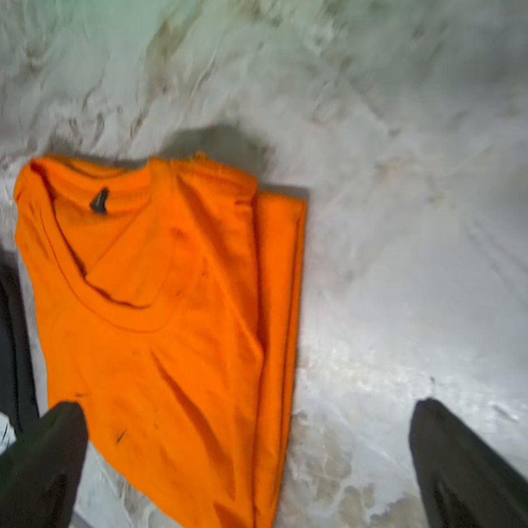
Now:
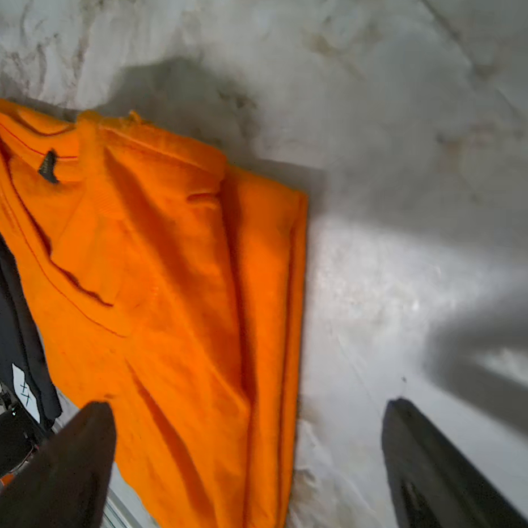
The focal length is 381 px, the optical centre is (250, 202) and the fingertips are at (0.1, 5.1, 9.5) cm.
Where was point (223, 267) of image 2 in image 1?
[252, 251]
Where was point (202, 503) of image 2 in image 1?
[218, 455]
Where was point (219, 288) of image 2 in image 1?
[249, 264]
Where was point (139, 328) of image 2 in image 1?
[177, 312]
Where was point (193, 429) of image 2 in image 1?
[214, 394]
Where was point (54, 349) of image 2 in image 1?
[65, 369]
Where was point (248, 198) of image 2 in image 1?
[268, 206]
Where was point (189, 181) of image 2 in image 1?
[236, 193]
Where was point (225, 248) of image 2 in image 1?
[253, 238]
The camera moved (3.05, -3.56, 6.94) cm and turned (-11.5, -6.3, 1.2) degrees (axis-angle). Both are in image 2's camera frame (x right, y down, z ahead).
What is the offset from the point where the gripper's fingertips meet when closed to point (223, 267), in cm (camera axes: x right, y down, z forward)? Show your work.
In image 1: (252, 251)
Lens distortion: small
With the camera's turn undone = (252, 251) rotated by (11.5, 6.3, -1.2) degrees = (294, 174)
Shift in y = 174 - 267 = -93 px
Pixels from centre = 174 - 202 = -28 px
Depth = (focal length * move down - pixels from centre * move ahead) / shift = (381 * (-3.56) - (-28) * 6.94) / (-93) = (-1356.36 - (-194.32)) / (-93) = -1162.04 / (-93) = 12.5 cm
Right of the camera = (x - centre x) * depth / focal length = (223 - 250) * 12.5 / 381 = -0.9 cm
Down from the camera = (y - centre y) * depth / focal length = (267 - 202) * 12.5 / 381 = 2.1 cm
From the fingertips = (right, down, depth) - fingertips = (-0.9, 2.1, 12.5) - (0.1, 5.1, 9.5) = (-1.0, -3.0, 3.0) cm
Between the fingers? no
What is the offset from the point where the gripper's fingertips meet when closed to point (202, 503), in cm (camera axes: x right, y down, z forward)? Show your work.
In image 1: (218, 455)
Lens distortion: small
With the camera's turn undone = (218, 455) rotated by (11.5, 6.3, -1.2) degrees = (265, 356)
Shift in y = 356 - 503 = -147 px
Pixels from centre = 356 - 202 = 154 px
Depth = (focal length * move down - pixels from centre * move ahead) / shift = (381 * (-3.56) - 154 * 6.94) / (-147) = (-1356.36 - 1068.76) / (-147) = -2425.12 / (-147) = 16.5 cm
Right of the camera ≈ -2.1 cm
Down from the camera ≈ 12.2 cm
From the fingertips = (right, down, depth) - fingertips = (-2.1, 12.2, 16.5) - (0.1, 5.1, 9.5) = (-2.2, 7.1, 7.0) cm
Between the fingers? no
